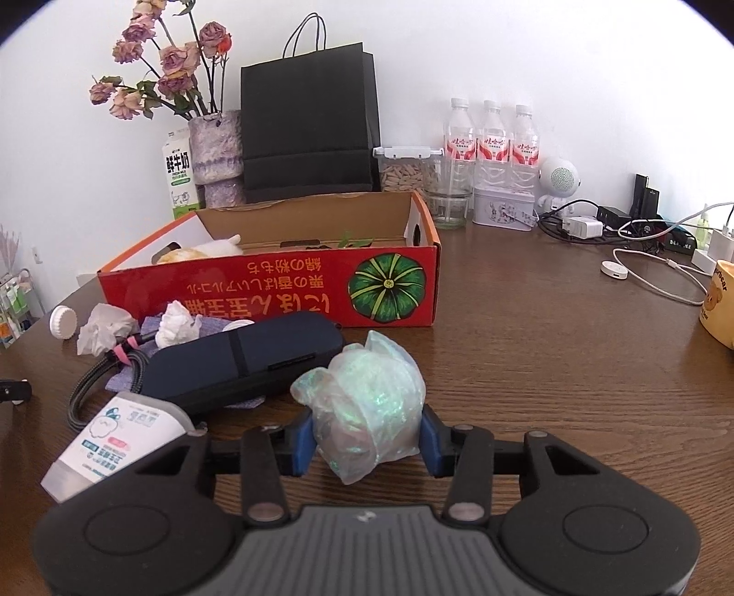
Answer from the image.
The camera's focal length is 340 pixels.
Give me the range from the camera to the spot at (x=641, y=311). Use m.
about 0.290 m

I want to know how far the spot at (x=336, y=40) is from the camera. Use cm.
about 49.8 cm

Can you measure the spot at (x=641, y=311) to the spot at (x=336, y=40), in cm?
about 70.3 cm

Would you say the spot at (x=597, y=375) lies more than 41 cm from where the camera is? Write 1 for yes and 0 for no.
0

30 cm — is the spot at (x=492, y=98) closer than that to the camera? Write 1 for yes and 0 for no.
0

